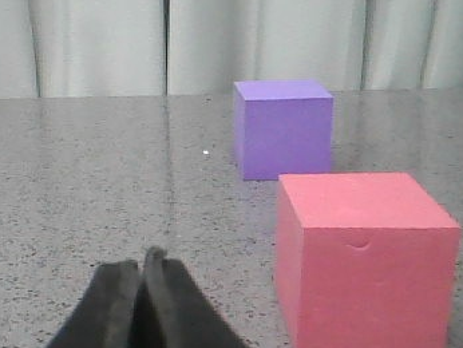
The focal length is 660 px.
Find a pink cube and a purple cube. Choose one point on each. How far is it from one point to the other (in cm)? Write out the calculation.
Pink cube: pixel (368, 245), depth ≈ 25.8 cm
Purple cube: pixel (281, 118), depth ≈ 45.2 cm
Gap across the image ≈ 6.1 cm
Depth gap = 45.2 − 25.8 = 19.4 cm
Straight-line distance = √(gap across the image² + depth gap²) = √(6.1² + 19.4²) = 20.3 cm
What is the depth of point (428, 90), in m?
0.700
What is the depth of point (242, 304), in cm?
31.8
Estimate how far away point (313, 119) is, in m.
0.448
